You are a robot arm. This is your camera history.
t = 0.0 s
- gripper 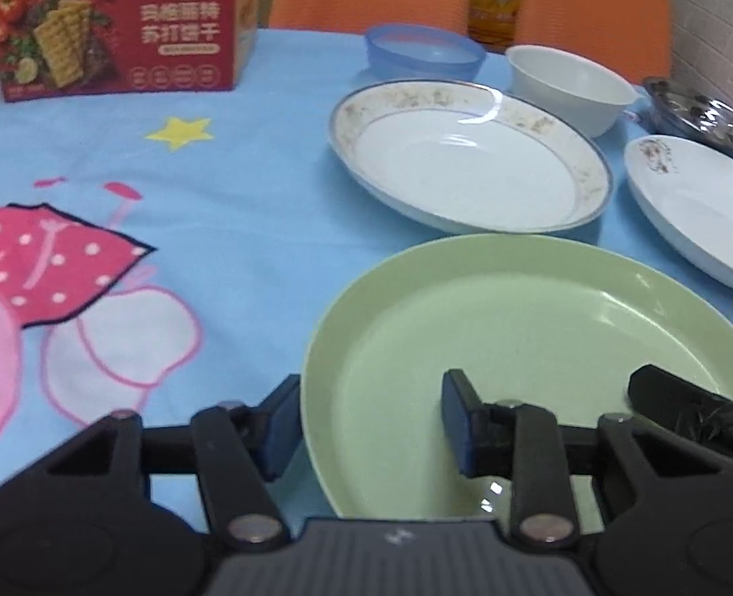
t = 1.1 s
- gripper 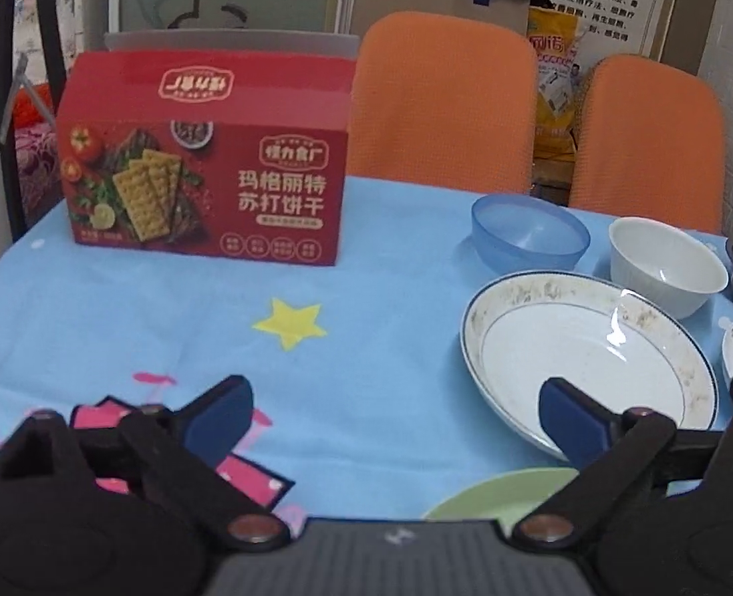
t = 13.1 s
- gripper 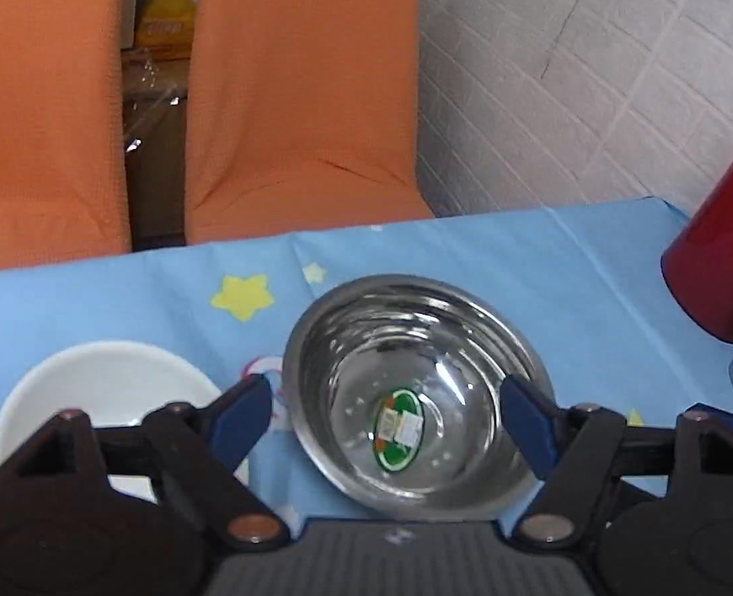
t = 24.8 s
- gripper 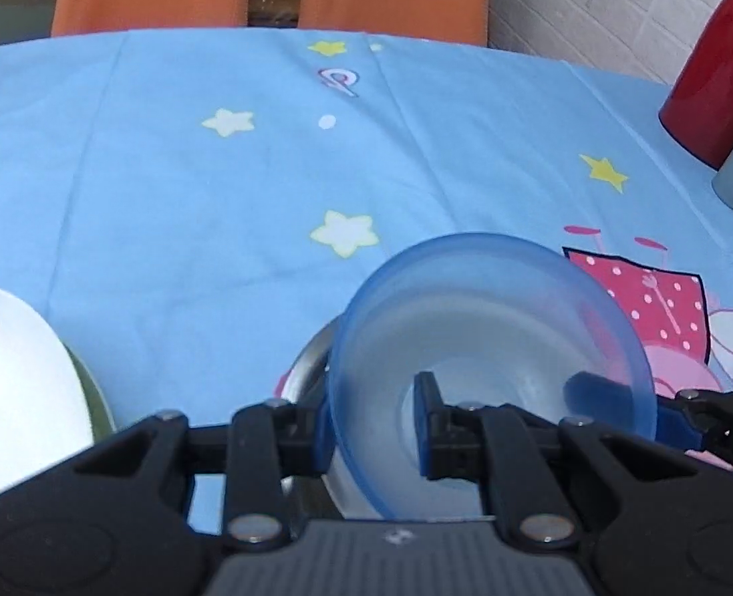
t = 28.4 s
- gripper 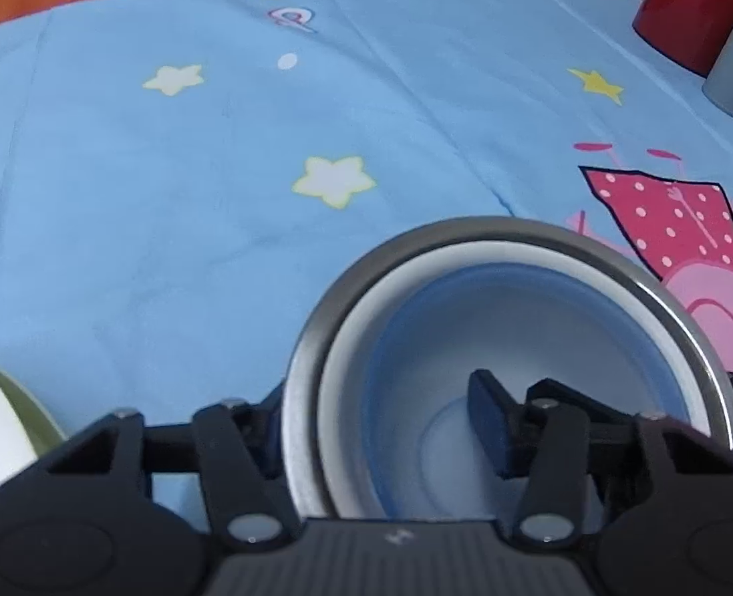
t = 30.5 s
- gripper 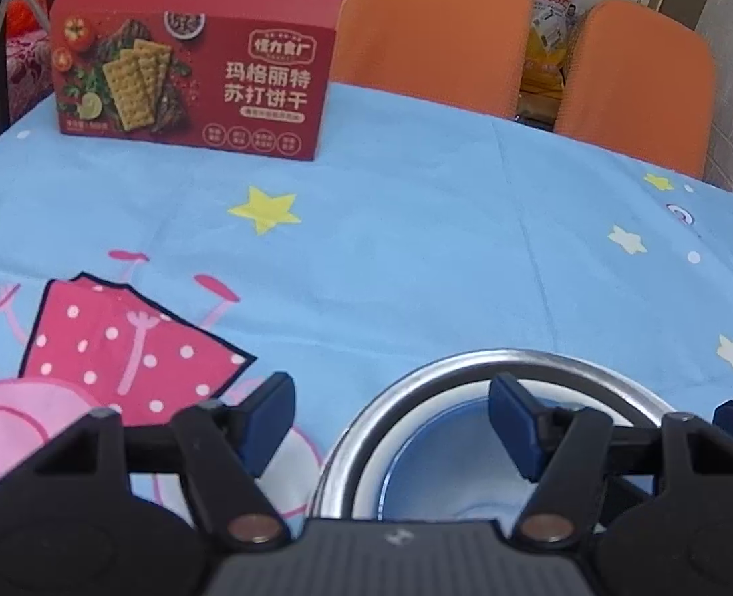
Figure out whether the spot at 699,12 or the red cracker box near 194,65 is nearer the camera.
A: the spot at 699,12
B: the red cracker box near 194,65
B
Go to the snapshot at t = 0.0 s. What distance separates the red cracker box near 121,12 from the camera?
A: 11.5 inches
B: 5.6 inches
A
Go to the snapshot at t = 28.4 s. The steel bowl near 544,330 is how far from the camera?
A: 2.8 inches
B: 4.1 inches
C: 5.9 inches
C
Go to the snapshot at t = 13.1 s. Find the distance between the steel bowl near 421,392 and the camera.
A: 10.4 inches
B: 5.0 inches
A
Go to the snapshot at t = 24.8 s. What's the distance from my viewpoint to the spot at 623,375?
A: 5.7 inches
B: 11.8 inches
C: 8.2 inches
A
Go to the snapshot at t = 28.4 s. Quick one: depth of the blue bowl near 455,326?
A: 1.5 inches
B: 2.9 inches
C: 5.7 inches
C
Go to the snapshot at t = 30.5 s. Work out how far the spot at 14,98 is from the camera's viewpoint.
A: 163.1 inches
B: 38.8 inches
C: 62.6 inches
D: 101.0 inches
B
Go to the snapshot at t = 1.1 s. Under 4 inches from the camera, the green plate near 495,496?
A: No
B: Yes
A
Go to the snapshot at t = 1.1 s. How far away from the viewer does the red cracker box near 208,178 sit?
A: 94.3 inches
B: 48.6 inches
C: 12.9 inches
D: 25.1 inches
C
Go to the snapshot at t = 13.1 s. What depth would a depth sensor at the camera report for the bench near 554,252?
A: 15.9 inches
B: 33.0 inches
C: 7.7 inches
A
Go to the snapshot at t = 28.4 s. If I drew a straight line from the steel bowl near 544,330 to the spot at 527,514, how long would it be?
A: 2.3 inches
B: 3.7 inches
B
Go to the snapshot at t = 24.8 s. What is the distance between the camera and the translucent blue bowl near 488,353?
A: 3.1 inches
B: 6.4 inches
B
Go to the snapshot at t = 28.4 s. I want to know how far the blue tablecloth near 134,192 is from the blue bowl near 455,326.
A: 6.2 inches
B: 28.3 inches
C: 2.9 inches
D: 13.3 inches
A
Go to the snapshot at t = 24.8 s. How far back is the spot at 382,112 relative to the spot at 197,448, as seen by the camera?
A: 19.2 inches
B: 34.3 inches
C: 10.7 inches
C
